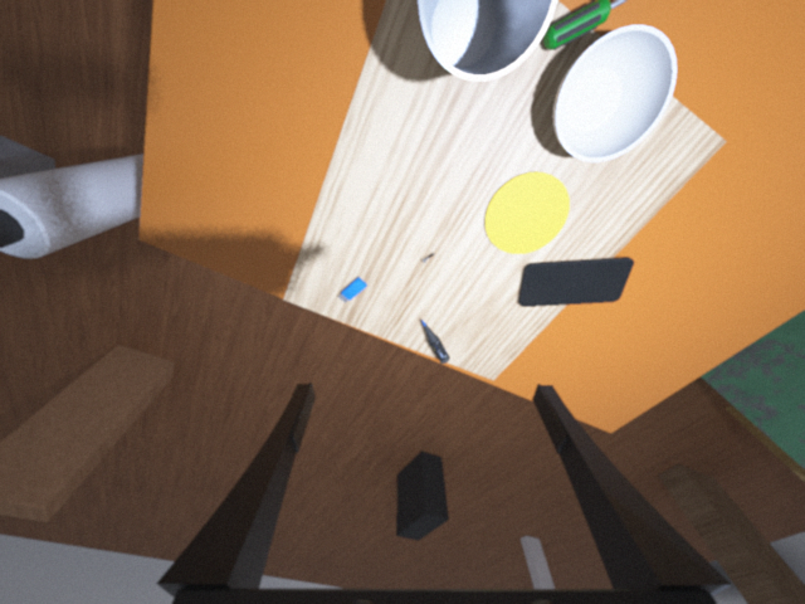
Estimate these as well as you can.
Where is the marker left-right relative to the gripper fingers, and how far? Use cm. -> right: 4 cm
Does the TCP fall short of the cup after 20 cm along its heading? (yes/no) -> yes
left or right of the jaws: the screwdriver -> right
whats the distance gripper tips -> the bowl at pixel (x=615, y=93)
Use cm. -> about 36 cm
